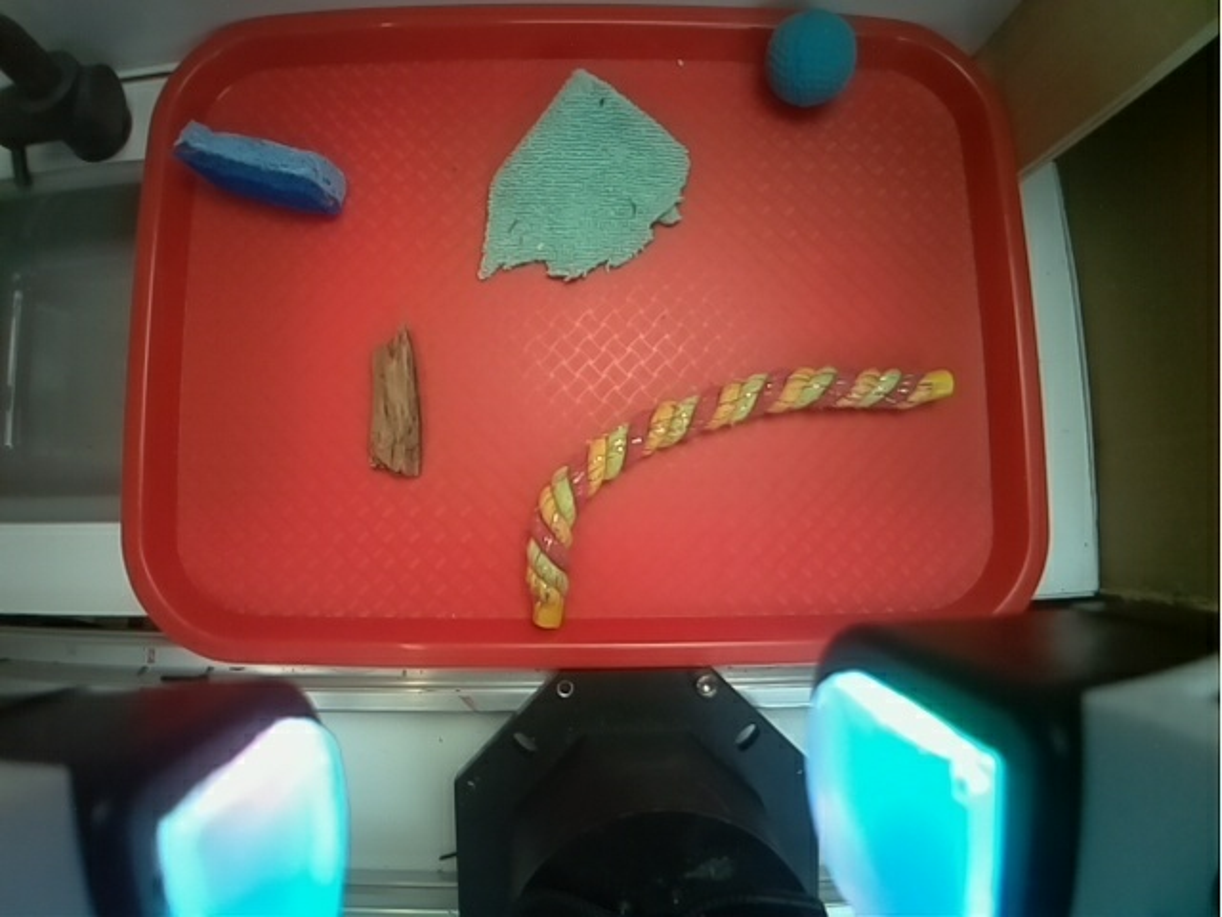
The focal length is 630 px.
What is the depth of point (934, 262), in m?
0.295
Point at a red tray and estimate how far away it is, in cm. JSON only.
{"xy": [571, 633], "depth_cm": 27.0}
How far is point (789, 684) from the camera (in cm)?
27.8
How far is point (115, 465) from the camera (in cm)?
28.6
